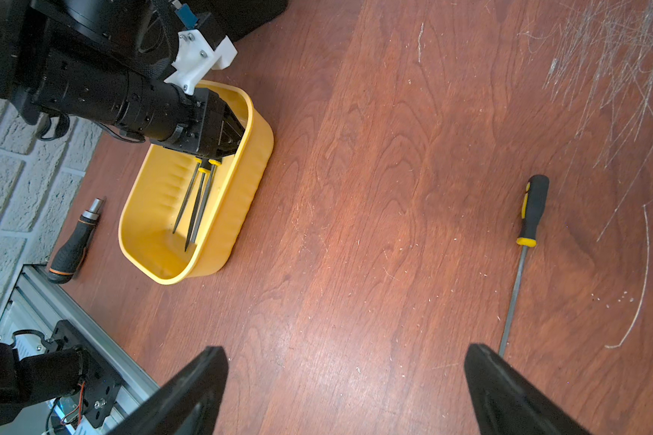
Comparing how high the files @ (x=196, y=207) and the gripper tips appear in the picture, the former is higher.
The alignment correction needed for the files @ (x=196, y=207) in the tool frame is 23.3 cm to the left and 7.0 cm down.
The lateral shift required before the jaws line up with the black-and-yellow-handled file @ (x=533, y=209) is 16.1 cm to the right.
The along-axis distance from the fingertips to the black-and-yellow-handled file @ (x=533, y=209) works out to 14.1 cm.
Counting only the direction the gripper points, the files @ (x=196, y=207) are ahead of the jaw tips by 28.6 cm.
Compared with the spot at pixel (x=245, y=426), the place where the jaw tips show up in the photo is higher.
